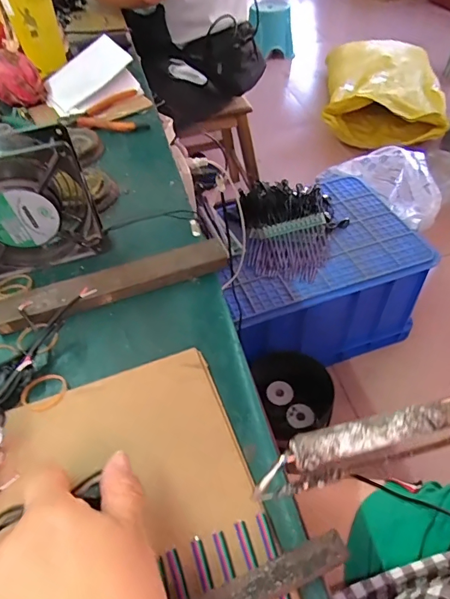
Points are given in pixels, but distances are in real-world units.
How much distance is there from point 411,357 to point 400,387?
16.7 centimetres

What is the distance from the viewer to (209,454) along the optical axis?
28.6 centimetres

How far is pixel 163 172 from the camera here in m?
0.520

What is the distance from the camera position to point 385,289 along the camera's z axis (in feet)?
3.364

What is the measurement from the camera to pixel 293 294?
0.968 metres

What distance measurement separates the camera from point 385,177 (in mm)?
1382

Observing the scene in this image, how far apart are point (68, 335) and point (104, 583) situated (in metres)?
0.232

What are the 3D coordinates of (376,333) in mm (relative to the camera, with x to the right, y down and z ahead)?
(412, 92, 1168)

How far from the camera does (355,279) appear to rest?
3.282 feet

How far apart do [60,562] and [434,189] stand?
1498 mm

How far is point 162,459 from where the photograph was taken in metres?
0.287

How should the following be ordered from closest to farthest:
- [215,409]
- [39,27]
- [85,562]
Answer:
1. [85,562]
2. [215,409]
3. [39,27]

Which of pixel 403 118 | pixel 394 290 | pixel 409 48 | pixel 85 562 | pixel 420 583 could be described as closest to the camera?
pixel 85 562

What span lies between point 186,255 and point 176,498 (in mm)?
208

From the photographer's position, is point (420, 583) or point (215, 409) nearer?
point (215, 409)

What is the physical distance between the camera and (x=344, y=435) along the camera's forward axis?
0.188 metres

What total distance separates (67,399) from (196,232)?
0.208 metres

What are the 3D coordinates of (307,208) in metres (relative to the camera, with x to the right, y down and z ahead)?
(0.210, -0.234, 1.094)

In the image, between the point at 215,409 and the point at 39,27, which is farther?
the point at 39,27

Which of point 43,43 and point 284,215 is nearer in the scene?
point 43,43

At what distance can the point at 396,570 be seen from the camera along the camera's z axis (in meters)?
0.354

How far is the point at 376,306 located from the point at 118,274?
82.8cm

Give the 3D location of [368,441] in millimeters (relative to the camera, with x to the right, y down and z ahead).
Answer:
(63, 62, 188)
